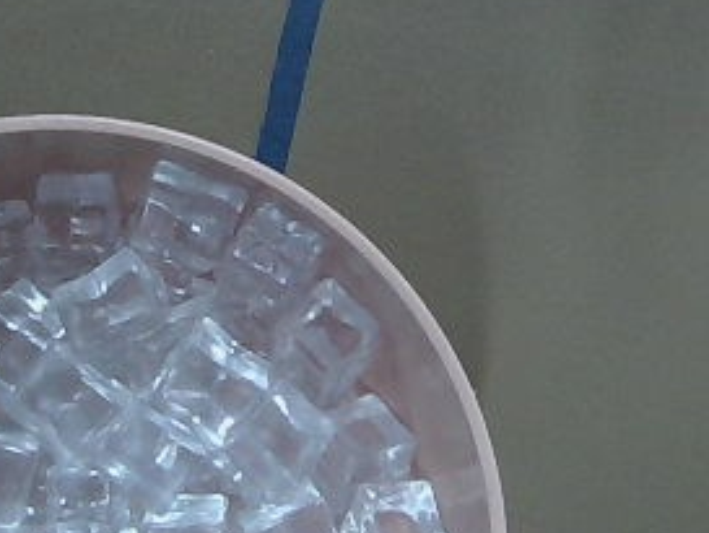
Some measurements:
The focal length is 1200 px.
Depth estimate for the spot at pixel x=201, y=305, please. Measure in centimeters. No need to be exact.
roughly 31cm
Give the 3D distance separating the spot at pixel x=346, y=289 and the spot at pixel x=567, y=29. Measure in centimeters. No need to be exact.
roughly 11cm
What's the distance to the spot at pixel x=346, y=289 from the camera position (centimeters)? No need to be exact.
roughly 31cm
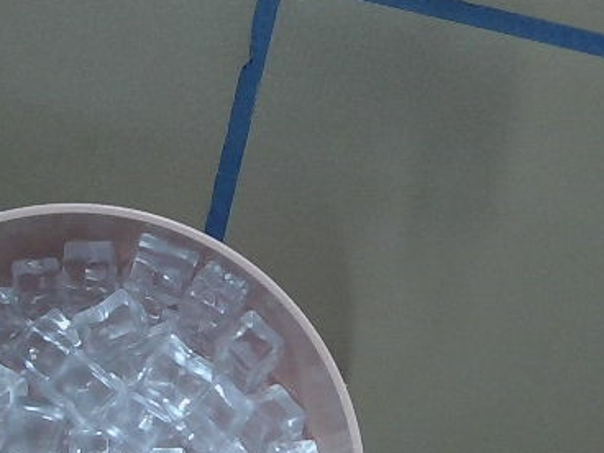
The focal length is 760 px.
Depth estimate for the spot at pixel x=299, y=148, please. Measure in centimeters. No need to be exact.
roughly 36cm
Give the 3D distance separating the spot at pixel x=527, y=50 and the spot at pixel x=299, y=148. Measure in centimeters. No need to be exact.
roughly 11cm
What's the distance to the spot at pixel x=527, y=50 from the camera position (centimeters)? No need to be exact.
roughly 37cm
